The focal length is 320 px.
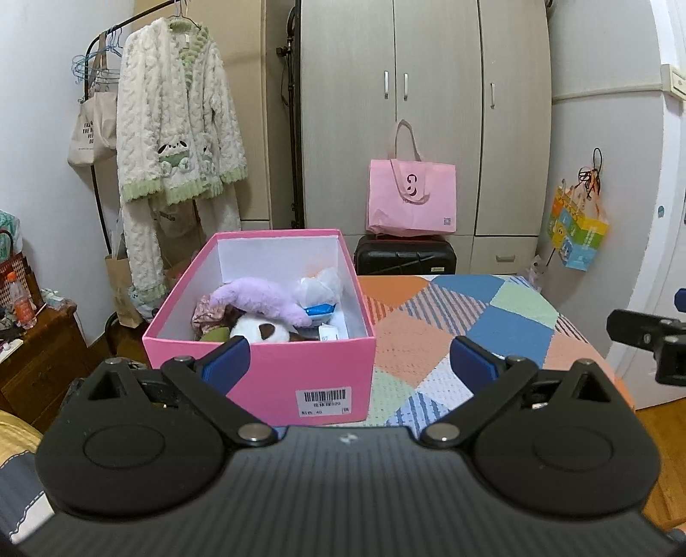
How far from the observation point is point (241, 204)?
4.325 feet

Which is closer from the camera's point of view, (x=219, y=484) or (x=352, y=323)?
(x=219, y=484)

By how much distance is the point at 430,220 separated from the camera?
1.073m

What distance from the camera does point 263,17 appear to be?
38.73 inches

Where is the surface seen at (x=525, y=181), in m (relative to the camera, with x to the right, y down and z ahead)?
(0.752, -0.349, 1.161)

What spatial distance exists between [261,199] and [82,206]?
33.34 inches

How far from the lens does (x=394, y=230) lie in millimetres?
1096

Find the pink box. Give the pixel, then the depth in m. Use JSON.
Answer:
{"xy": [261, 377], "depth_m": 0.249}

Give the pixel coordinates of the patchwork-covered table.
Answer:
(450, 334)

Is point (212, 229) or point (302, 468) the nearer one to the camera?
point (302, 468)

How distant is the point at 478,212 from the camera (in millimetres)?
1217

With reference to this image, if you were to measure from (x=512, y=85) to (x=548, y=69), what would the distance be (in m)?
0.221

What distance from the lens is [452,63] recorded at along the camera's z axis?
3.219 feet

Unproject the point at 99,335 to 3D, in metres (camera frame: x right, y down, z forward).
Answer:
(-1.177, 0.340, 1.166)

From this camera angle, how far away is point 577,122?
0.906 metres

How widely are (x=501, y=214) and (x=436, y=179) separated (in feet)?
1.228

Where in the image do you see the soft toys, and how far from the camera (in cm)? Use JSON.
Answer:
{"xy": [265, 311], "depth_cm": 31.6}

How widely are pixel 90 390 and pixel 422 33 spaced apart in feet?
4.256

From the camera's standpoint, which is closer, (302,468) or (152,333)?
(302,468)

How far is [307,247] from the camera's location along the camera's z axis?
503 mm
